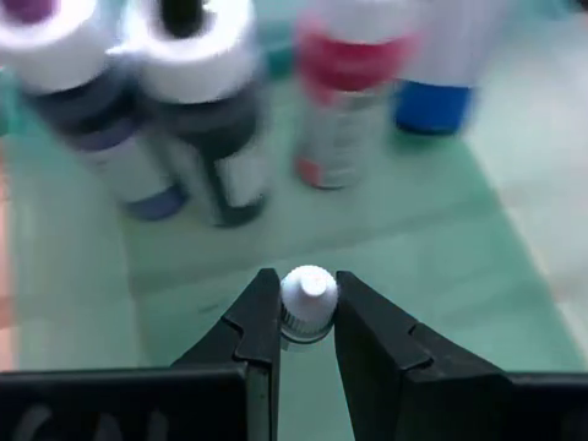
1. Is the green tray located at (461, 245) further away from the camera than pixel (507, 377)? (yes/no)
yes
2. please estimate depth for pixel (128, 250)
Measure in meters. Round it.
Approximately 0.17 m.
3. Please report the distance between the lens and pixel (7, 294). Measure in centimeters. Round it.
Pixel (7, 294) sits about 16 cm away.
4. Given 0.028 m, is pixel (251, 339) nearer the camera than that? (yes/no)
no
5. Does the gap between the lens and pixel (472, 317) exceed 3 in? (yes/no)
yes
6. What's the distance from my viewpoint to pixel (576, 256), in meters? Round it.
About 0.17 m.
